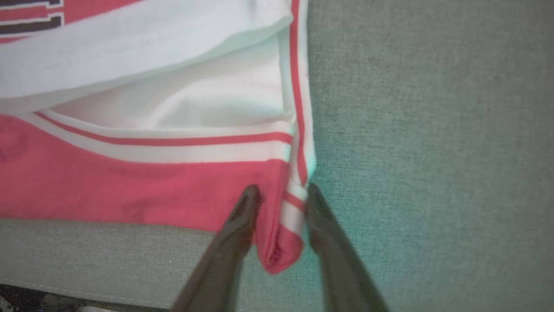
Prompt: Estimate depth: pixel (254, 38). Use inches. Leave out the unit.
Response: 3.4

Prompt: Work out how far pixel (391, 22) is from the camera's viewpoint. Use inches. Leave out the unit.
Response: 4.0

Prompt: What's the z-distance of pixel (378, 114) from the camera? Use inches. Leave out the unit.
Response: 4.1

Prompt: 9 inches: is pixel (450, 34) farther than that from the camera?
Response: no

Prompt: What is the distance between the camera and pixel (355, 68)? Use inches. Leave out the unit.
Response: 4.1

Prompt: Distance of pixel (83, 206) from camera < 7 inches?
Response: yes

